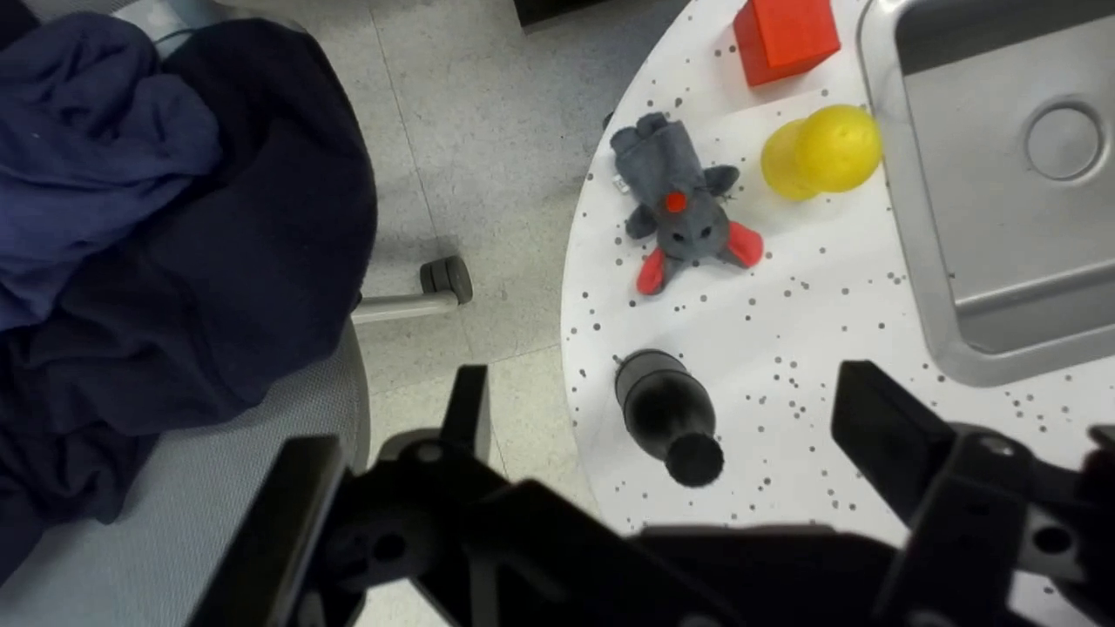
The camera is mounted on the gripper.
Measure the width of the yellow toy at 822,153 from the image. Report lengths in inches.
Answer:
1.1 in
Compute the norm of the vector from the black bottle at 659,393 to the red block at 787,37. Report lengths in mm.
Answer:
144 mm
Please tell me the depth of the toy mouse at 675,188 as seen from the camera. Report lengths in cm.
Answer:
25.3 cm
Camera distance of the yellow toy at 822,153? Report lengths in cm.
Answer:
23.0 cm
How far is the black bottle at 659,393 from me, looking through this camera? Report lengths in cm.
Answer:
21.9 cm
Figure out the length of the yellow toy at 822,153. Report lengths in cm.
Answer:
4.9 cm
